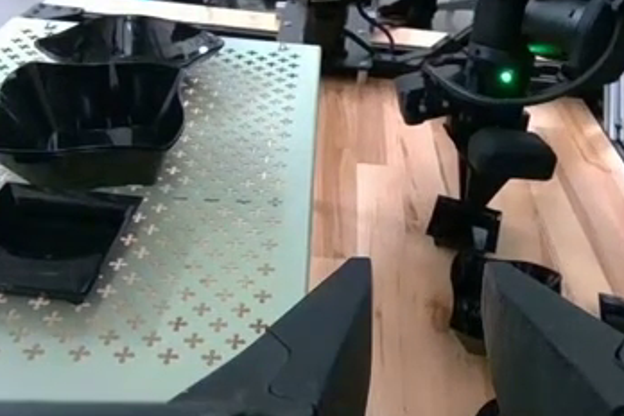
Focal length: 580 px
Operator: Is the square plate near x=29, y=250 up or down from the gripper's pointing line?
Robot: In gripper coordinates, the vertical direction toward the square plate near x=29, y=250 is down.
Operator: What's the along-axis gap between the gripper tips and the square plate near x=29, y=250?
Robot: The axial distance from the jaws to the square plate near x=29, y=250 is 126mm.
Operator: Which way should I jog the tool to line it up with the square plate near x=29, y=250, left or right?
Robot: With respect to the fingers, the square plate near x=29, y=250 is located on the left.
